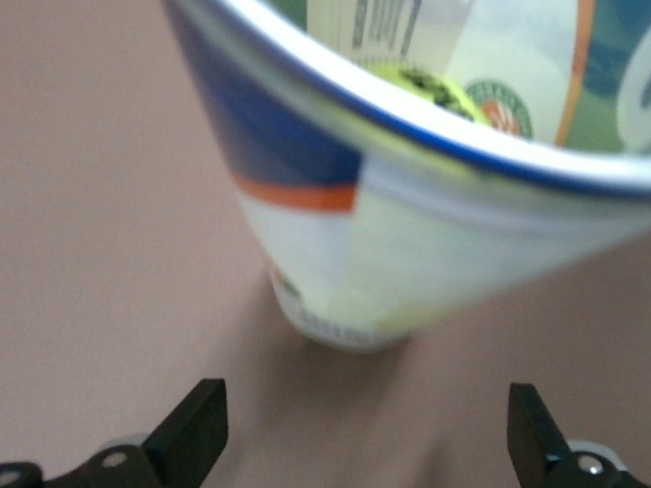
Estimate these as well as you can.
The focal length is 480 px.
| the can seen at 369,261 lateral offset from jaws | 0.6 cm to the right |
| camera-to-can seen at 369,261 distance | 8.1 cm |
